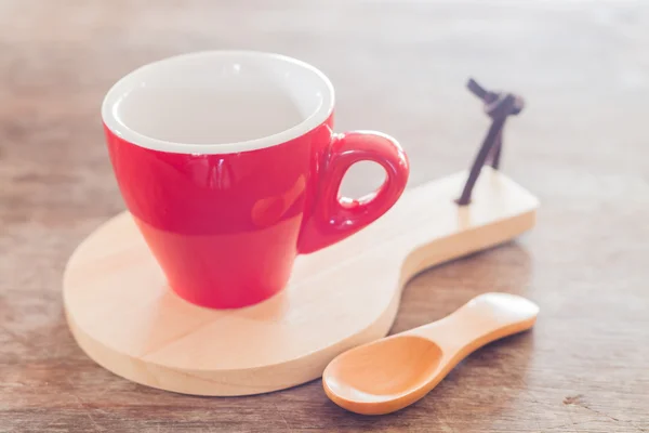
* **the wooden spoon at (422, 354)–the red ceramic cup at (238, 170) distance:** 7.5 centimetres
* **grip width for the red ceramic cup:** 8.2 centimetres
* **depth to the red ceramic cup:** 29.9 centimetres
